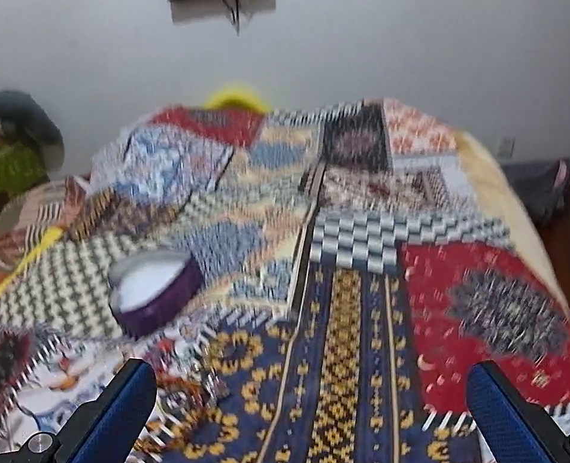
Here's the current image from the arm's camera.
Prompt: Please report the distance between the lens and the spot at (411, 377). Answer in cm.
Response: 21.7

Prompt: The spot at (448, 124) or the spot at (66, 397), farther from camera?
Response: spot at (448, 124)

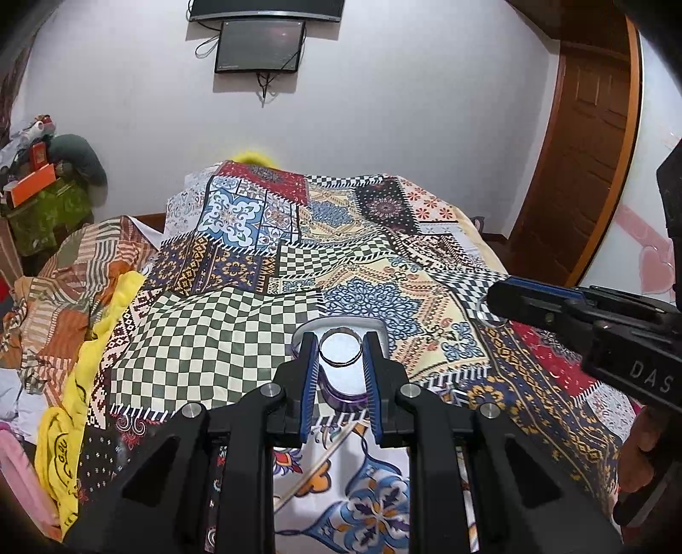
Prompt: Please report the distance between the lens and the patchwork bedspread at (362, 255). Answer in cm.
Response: 43.4

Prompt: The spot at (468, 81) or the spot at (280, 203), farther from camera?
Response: spot at (468, 81)

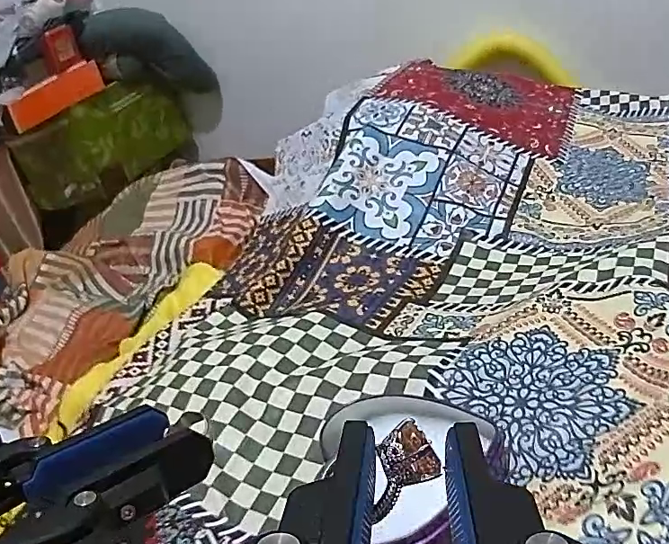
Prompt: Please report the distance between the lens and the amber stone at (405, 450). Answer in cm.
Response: 28.5

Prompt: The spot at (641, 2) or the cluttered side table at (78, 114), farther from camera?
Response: cluttered side table at (78, 114)

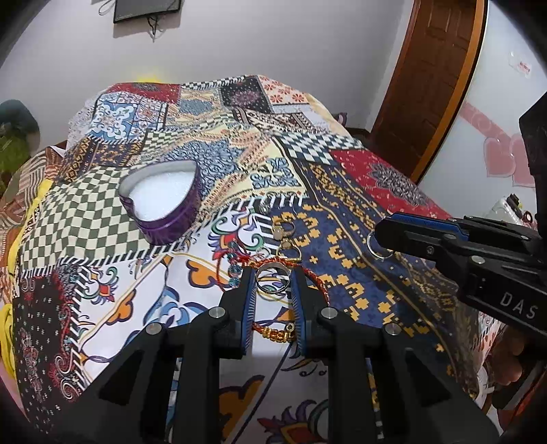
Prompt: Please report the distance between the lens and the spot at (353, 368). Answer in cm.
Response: 5.0

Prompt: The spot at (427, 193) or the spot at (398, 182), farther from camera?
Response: spot at (427, 193)

